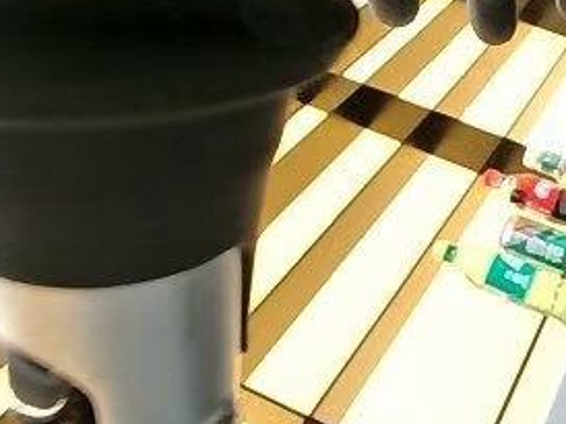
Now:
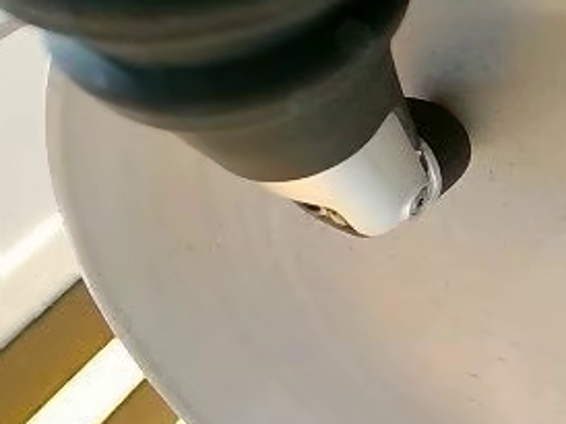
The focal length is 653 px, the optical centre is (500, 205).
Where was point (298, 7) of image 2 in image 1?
on the gripper
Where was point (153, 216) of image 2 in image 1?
out of view
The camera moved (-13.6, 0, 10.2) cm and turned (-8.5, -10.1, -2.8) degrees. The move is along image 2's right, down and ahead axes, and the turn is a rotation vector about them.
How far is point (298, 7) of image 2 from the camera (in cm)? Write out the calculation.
Match in image 1: it moves with the camera, so can't triangulate
Depth ≈ 7.1 cm
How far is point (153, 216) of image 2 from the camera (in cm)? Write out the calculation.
Match in image 1: out of view, so can't triangulate
Depth ≈ 15.8 cm
